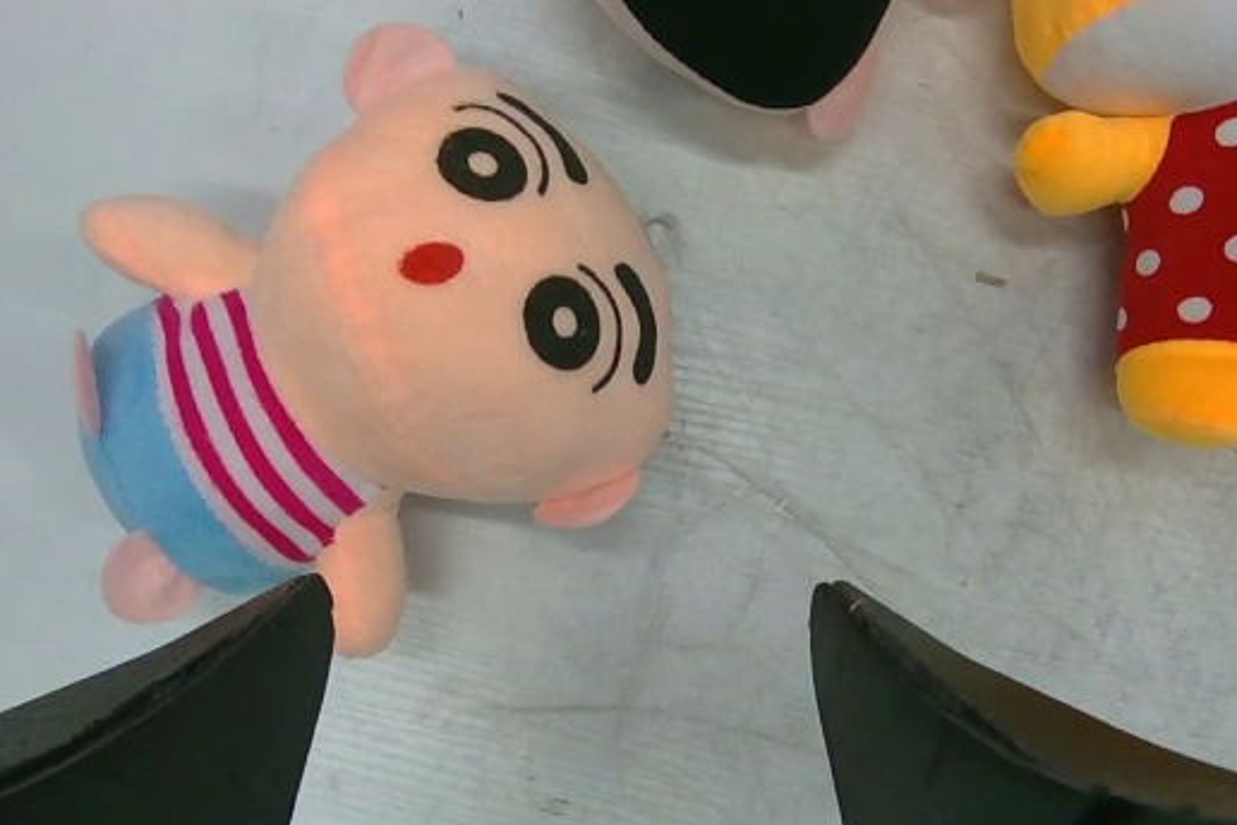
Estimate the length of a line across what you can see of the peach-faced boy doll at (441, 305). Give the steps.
Physical size ≈ 16.2 cm
Edges: (112, 512), (620, 193)
Apparent size = √((620 - 112)² + (512 - 193)²) = 600 px
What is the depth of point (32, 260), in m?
0.317
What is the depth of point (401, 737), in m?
0.317
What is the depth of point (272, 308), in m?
0.235
